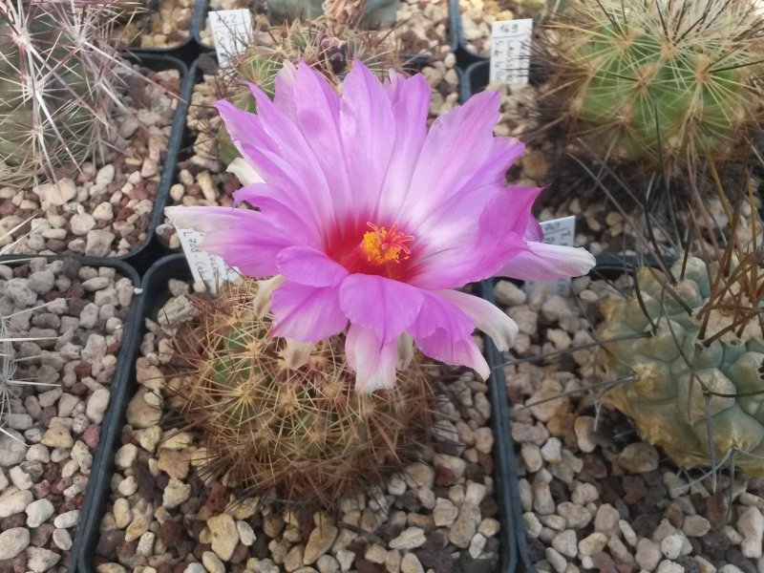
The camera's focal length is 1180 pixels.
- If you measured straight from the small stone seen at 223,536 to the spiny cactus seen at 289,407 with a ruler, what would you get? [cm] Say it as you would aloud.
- four centimetres
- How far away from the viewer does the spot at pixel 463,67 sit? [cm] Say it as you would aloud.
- thirty-seven centimetres
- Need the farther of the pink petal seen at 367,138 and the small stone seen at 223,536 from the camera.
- the small stone
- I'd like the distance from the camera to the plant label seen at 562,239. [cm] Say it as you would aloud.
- thirty centimetres
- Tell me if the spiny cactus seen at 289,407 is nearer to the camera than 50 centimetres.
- yes
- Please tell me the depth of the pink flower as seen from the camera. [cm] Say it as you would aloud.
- twenty-one centimetres
